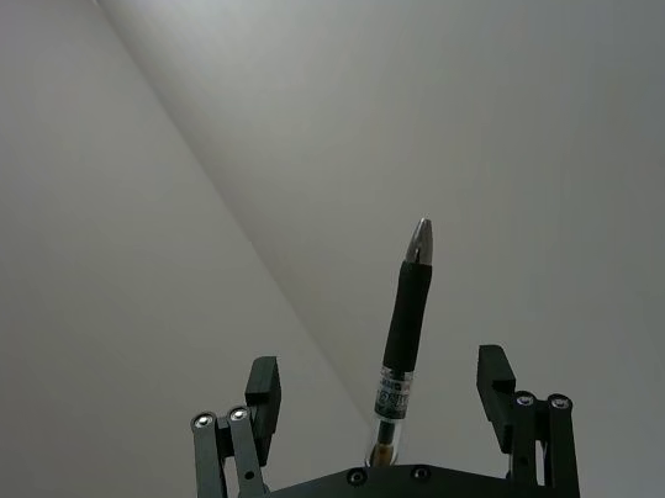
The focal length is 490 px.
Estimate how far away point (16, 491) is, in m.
0.609
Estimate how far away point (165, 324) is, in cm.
74.6
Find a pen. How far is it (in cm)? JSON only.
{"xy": [401, 348], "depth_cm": 17.3}
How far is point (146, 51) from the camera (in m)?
0.838
